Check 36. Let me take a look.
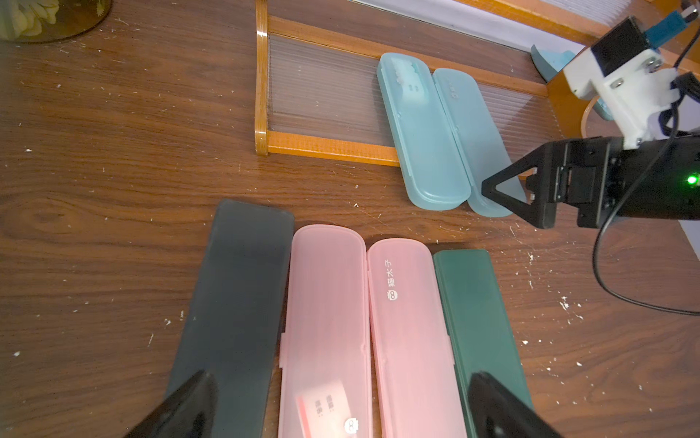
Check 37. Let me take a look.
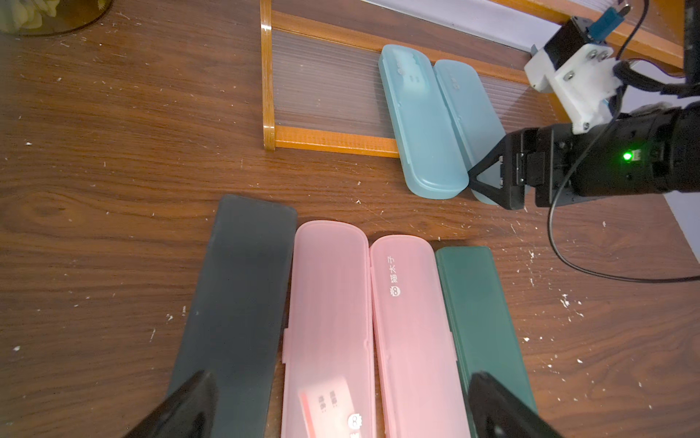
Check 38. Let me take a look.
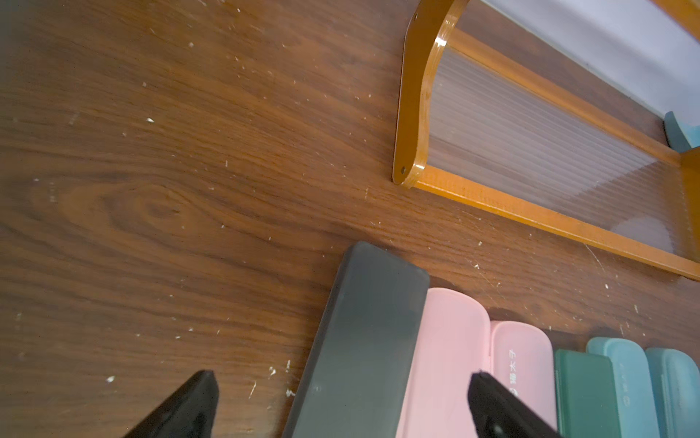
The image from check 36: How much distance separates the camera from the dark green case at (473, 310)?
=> Close to 25 cm.
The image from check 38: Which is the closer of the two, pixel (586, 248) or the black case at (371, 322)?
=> The black case at (371, 322) is nearer.
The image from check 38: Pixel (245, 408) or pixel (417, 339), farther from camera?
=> Pixel (417, 339) is the more distant one.
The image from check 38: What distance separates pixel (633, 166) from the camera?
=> 39 cm.
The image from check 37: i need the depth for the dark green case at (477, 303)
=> Close to 26 cm.
